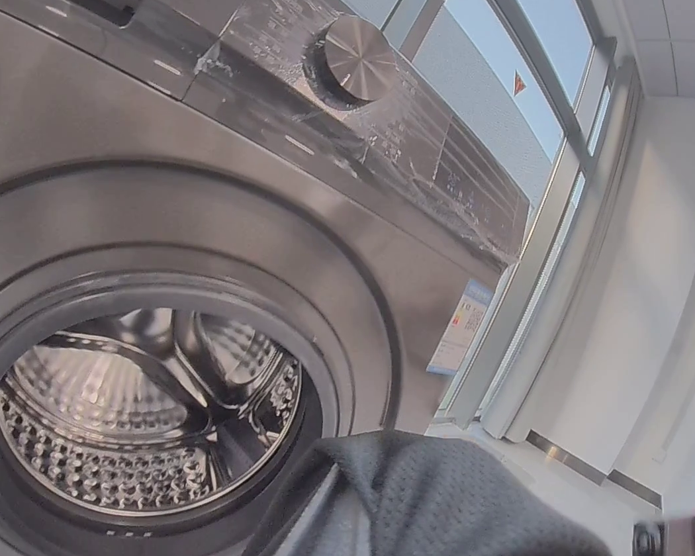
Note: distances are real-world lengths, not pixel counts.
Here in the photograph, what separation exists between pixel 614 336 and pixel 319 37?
2.456 meters

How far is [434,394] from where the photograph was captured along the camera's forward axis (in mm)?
398

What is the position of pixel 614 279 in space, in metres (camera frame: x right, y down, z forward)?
(1.774, 0.027, 1.901)

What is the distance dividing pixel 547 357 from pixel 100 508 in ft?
7.595

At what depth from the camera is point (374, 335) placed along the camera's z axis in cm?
31.9

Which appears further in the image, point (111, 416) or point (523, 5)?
point (523, 5)

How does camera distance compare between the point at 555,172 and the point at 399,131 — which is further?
the point at 555,172

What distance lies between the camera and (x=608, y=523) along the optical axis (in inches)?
51.25

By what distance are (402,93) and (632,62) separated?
9.435 ft

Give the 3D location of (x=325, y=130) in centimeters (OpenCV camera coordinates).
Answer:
(-1.6, -9.9, 21.9)

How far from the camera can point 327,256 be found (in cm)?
26.4

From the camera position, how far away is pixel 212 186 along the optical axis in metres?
0.204

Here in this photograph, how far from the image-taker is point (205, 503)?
1.163ft

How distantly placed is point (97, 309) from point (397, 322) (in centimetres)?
24.4

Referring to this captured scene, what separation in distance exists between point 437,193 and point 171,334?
0.439 m

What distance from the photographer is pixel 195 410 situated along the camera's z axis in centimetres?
56.8

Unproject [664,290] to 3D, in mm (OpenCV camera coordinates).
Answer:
(2023, 105, 1675)

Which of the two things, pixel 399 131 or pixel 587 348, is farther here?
pixel 587 348

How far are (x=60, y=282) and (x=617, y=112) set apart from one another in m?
2.815

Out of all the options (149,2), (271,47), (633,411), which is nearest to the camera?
(149,2)

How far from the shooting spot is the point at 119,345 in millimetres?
463

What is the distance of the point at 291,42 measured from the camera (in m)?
0.186

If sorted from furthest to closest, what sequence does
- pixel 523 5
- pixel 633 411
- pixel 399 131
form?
pixel 633 411, pixel 523 5, pixel 399 131
